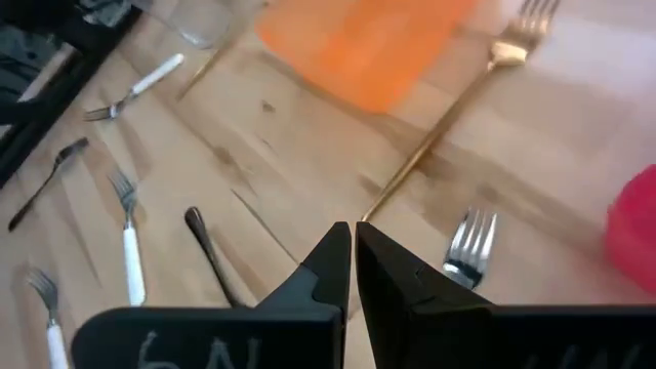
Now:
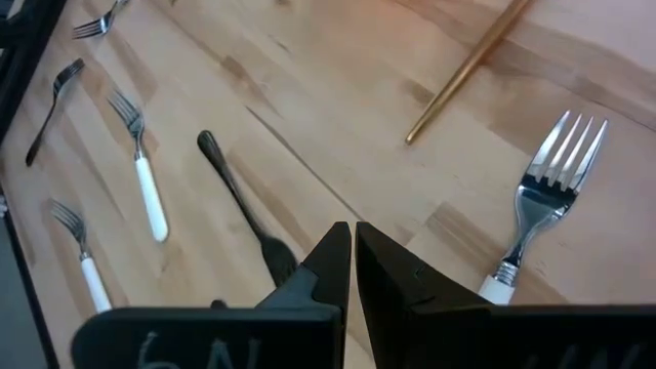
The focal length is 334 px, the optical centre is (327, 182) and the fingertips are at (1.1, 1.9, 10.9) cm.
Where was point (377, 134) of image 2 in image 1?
[338, 217]
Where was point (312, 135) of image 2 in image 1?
[284, 216]
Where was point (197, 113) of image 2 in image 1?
[187, 191]
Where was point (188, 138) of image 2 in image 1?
[175, 214]
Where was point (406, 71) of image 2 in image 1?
[361, 169]
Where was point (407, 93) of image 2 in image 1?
[361, 186]
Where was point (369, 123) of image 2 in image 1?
[332, 208]
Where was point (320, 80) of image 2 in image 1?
[294, 171]
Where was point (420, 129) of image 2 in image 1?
[372, 214]
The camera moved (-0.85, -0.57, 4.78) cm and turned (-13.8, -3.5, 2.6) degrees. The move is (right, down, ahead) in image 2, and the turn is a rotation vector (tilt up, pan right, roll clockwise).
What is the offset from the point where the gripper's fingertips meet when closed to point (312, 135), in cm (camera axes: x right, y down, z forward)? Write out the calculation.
Same point in image 1: (284, 216)
Lens distortion: small
Corrected for the turn = (284, 216) rotated by (13.8, 3.5, -2.6) degrees = (304, 137)
Disparity in x = 304 - 312 = -8 px, too small to triangulate
Depth ≈ 23.6 cm
Right of the camera = (x - centre x) × depth / focal length = (312 - 327) × 23.6 / 334 = -1.1 cm
Down from the camera = (y - centre y) × depth / focal length = (135 - 182) × 23.6 / 334 = -3.3 cm
Offset = (right, down, depth) - fingertips = (-1.1, -3.3, 23.6) - (1.1, 1.9, 10.9) = (-2.2, -5.2, 12.7) cm
Between the fingers? no
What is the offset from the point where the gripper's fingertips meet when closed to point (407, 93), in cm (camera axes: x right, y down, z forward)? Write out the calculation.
Same point in image 1: (361, 186)
Lens distortion: small
Corrected for the turn = (361, 186) rotated by (13.8, 3.5, -2.6) degrees = (381, 102)
Disparity in x = 381 - 407 = -26 px
Pixels from centre = 381 - 327 = 54 px
Depth = (focal length × move right - pixels from centre × move ahead) / disparity = (334 × (-0.85) - 54 × 4.78) / (-26) = (-283.9 - 258.12) / (-26) = -542.02 / (-26) = 20.8 cm
Right of the camera = (x - centre x) × depth / focal length = (407 - 327) × 20.8 / 334 = 5.0 cm
Down from the camera = (y - centre y) × depth / focal length = (93 - 182) × 20.8 / 334 = -5.5 cm
Offset = (right, down, depth) - fingertips = (5.0, -5.5, 20.8) - (1.1, 1.9, 10.9) = (3.9, -7.4, 9.9) cm
Between the fingers? no
